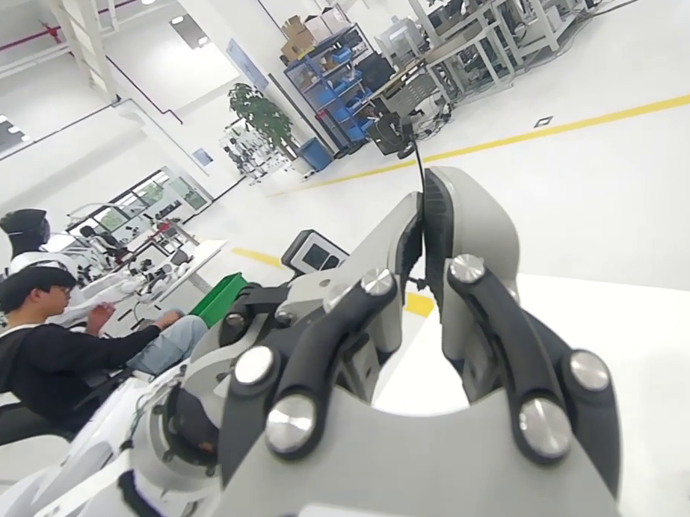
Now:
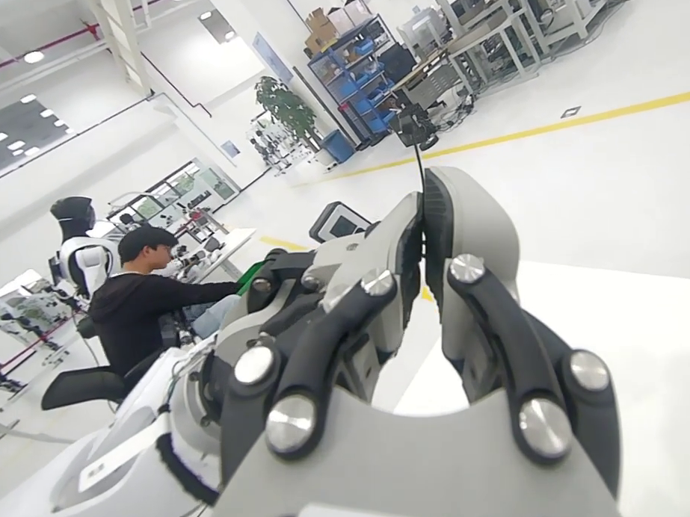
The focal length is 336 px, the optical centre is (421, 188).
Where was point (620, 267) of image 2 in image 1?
[589, 272]
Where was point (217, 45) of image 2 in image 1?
[189, 50]
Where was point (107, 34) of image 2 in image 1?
[69, 37]
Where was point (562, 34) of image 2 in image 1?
[535, 47]
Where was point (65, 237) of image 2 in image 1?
[15, 252]
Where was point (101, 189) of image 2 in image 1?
[59, 200]
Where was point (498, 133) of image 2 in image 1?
[475, 142]
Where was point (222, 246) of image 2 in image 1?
[190, 259]
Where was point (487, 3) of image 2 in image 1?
[463, 15]
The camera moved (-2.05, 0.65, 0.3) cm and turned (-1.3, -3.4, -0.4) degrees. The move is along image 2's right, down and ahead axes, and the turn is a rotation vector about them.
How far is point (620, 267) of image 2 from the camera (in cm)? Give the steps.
Match in image 1: (589, 272)
Lens distortion: small
With the camera's turn undone = (589, 272) rotated by (1.3, 3.4, 0.4) degrees = (613, 268)
Disparity in x = 613 - 620 = -7 px, too small to triangulate
Depth by eye: about 123.6 cm
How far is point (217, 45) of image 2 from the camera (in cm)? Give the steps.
Match in image 1: (189, 50)
Lens distortion: small
With the camera's turn undone = (189, 50) rotated by (1.3, 3.4, 0.4) degrees = (216, 45)
Disparity in x = 216 - 217 = -1 px, too small to triangulate
Depth by eye: about 678.8 cm
